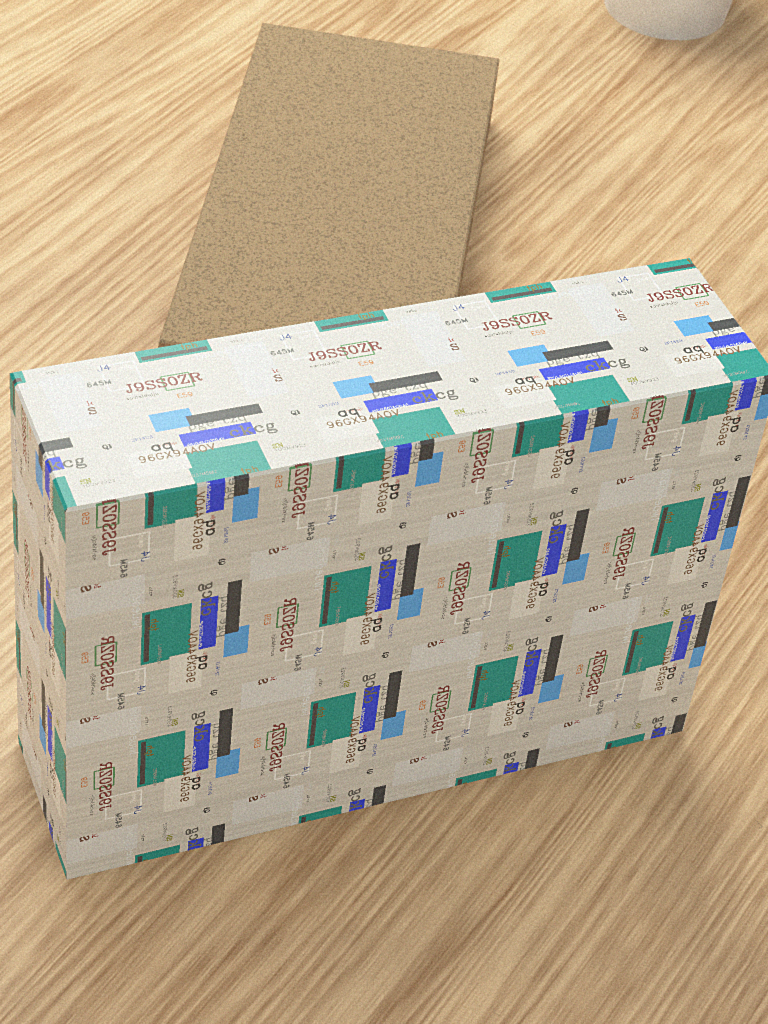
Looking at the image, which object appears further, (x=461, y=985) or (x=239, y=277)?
(x=239, y=277)

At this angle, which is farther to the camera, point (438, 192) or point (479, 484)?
point (438, 192)

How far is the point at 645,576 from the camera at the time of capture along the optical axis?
0.709 metres

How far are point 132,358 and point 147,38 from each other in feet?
1.426

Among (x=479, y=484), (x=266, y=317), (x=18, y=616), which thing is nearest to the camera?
(x=479, y=484)

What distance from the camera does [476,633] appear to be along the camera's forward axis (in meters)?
0.698

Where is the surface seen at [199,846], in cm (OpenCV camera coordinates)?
(-5.7, 10.2, 71.9)

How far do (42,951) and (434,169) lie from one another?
0.382 metres

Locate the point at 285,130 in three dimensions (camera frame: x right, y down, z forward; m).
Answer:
(-0.040, -0.154, 0.946)

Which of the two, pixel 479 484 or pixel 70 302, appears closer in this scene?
pixel 479 484

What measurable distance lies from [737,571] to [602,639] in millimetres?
125

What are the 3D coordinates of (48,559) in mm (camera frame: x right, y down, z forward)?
(-91, 13, 636)

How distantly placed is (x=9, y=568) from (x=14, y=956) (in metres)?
0.160

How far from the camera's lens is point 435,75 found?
3.232ft

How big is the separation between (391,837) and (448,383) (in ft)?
0.521

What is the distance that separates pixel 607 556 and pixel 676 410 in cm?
5.6

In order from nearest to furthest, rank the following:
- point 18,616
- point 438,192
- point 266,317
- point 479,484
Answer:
point 479,484, point 18,616, point 266,317, point 438,192

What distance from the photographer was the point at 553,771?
75.6 centimetres

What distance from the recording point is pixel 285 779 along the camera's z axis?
0.712 meters

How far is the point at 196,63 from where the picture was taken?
1.035 metres

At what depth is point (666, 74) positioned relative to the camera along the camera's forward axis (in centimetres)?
106.4

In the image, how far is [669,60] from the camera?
1072mm

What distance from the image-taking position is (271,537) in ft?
2.088
